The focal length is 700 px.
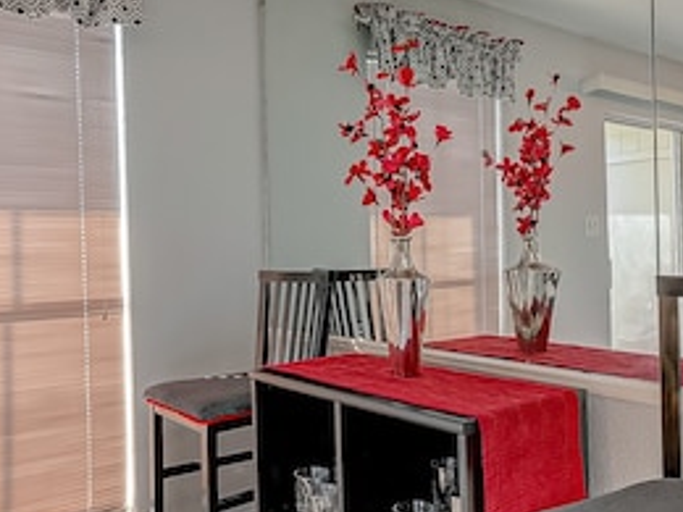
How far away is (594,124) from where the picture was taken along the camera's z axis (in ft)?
5.64

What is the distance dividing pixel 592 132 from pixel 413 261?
0.56 metres

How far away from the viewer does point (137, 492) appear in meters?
2.55

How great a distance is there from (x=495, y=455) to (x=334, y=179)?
1460 millimetres

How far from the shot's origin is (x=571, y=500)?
1.46 meters

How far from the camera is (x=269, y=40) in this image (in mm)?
2836

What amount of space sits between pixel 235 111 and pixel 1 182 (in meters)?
0.90

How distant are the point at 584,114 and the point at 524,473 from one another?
904mm

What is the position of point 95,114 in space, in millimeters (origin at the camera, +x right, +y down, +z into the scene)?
(-842, -490, 2479)

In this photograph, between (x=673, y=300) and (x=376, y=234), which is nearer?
(x=673, y=300)

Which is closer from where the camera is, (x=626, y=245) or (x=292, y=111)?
(x=626, y=245)

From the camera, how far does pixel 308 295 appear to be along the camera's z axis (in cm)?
240

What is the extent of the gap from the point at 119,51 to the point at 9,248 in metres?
0.78

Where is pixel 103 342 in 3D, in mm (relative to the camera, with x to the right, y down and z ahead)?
(-823, 303, 2497)

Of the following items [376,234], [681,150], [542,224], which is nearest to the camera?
[681,150]

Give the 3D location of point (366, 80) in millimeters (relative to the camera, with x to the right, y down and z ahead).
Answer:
(94, -618, 2477)

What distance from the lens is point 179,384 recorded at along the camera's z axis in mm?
2355

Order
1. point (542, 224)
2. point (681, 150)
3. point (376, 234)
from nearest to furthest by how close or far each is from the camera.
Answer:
1. point (681, 150)
2. point (542, 224)
3. point (376, 234)

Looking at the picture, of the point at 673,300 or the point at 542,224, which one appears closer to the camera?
the point at 673,300

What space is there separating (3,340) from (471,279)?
59.0 inches

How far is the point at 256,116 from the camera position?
9.36ft

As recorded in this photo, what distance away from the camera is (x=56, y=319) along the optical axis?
2.41 metres

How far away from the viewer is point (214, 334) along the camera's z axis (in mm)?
2735
